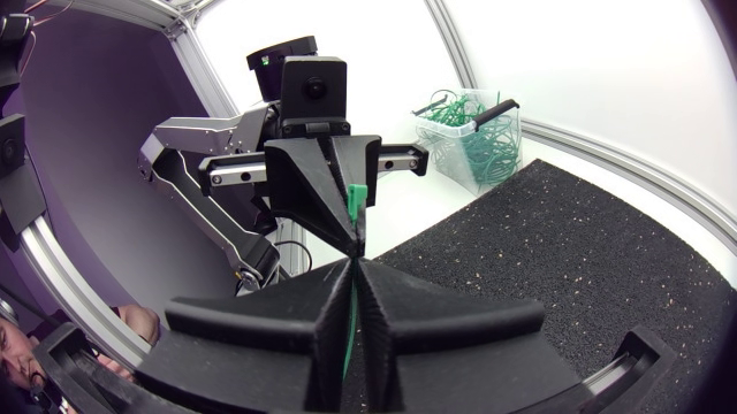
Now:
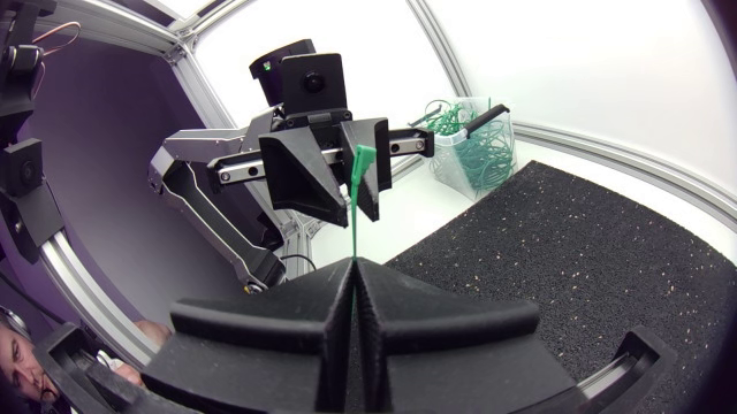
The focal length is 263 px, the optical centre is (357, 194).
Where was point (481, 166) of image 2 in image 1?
[486, 160]
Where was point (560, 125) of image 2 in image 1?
[566, 126]
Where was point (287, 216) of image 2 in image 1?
hidden
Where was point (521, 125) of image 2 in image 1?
[527, 123]
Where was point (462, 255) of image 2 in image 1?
[463, 251]
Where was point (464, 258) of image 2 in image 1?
[465, 254]
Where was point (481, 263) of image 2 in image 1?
[483, 261]
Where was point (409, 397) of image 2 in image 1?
on the gripper
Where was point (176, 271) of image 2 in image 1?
[167, 252]
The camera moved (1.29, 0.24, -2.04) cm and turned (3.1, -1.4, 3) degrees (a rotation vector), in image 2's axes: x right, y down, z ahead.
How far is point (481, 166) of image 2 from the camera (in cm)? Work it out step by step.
In image 1: (486, 160)
Lens distortion: too large to triangulate
Depth ≈ 49.2 cm
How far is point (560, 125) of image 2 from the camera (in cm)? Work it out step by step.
In image 1: (566, 126)
Lens distortion: too large to triangulate
Depth ≈ 49.5 cm
